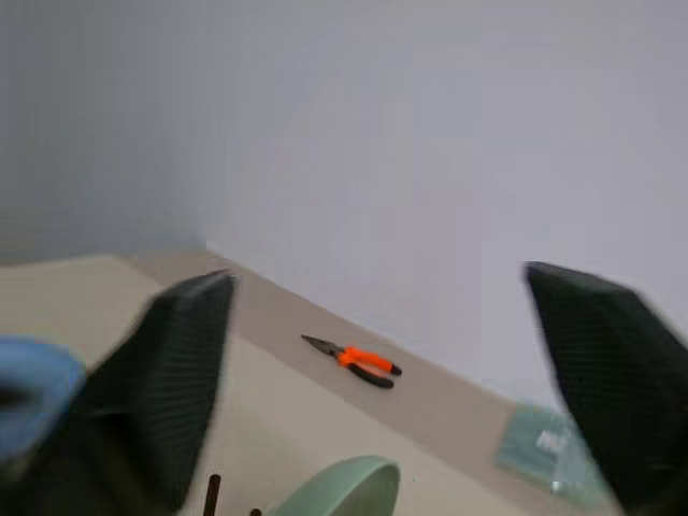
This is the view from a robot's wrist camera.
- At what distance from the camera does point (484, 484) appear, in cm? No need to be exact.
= 47
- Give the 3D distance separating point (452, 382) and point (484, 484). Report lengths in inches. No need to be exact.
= 8
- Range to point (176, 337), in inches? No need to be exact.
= 3
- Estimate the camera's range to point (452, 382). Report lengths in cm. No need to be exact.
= 67
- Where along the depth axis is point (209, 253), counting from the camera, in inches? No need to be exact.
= 36
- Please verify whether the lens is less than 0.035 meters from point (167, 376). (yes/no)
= no
